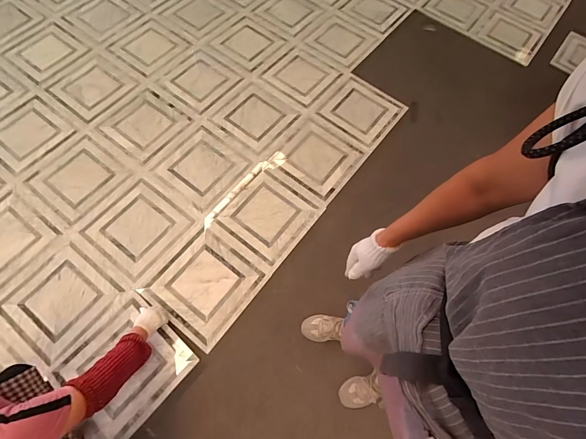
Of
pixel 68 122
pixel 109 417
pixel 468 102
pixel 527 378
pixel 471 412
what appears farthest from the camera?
pixel 468 102

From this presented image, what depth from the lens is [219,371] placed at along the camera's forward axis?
1.181 meters

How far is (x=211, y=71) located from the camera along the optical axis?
5.574 ft

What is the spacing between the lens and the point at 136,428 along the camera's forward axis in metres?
1.076

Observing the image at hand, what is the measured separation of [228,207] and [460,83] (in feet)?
4.783

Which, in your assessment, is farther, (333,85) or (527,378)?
(333,85)

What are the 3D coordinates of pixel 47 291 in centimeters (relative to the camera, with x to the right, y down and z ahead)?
(-99.3, 29.3, 127.5)

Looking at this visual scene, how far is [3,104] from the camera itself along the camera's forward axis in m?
1.639

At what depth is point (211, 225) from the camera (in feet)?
4.532

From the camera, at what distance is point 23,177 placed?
1.483m

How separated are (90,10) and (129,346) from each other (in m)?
2.015

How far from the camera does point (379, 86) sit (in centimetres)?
171.0

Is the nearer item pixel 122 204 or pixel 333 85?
pixel 122 204

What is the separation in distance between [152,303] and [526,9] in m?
2.677

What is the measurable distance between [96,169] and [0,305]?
2.164 ft

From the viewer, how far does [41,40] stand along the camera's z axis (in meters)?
1.792

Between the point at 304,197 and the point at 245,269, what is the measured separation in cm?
42.0

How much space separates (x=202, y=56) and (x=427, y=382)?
1.842 meters

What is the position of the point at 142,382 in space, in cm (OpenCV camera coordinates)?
(-53.8, 58.3, 112.4)

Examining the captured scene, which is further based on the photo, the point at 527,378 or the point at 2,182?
the point at 2,182

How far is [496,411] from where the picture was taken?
0.257 m

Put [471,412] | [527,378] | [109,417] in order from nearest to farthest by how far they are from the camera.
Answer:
[527,378] → [471,412] → [109,417]

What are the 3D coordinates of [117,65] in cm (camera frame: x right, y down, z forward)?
(-96.9, -85.3, 174.2)
